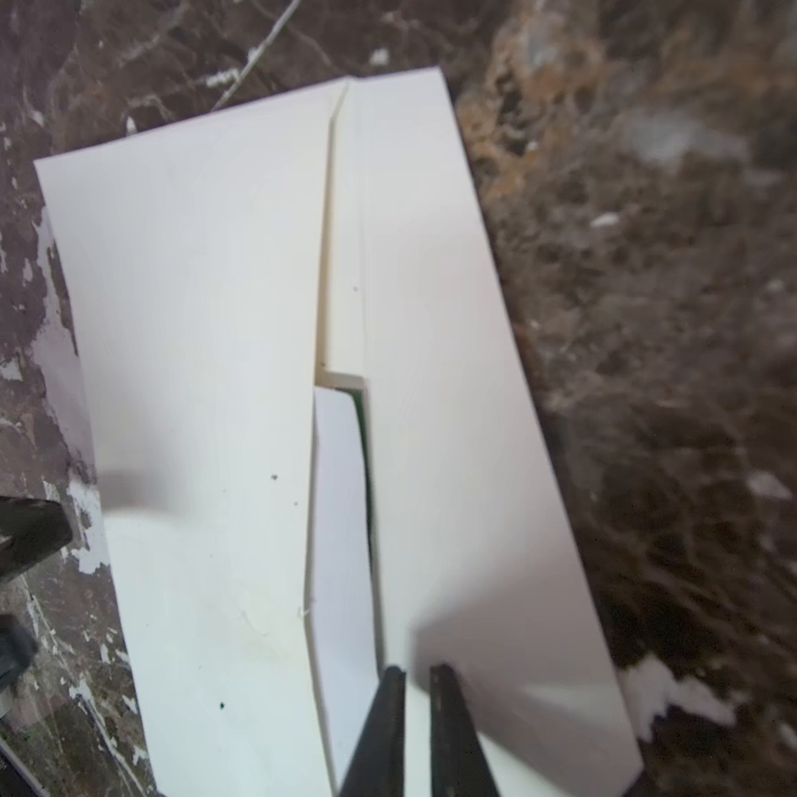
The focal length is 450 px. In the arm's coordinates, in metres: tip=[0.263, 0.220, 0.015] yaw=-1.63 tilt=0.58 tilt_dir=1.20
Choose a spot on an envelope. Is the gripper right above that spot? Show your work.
Envelope: pixel (275, 244)
Going straight down, the gripper lands at: (418, 644)
Offset right in the image ≈ -0.040 m
Offset up in the image ≈ 0.078 m
Image right, in the arm's axes = (cos(yaw), sin(yaw)) = (cos(-1.63), sin(-1.63)) = (-0.059, -0.998)
Image up, in the arm's axes = (-sin(yaw), cos(yaw)) = (0.998, -0.059)
Move = offset right × image right + offset up × image up = -0.040 × (-0.059, -0.998) + 0.078 × (0.998, -0.059) = (0.080, 0.035) m
New position = tip + move = (0.263, 0.220) + (0.080, 0.035) = (0.343, 0.255) m
Length of the move = √(0.080² + 0.035²) = 0.087 m
Lined up (within 0.02 m)? 0.087 ≥ 0.02, so no
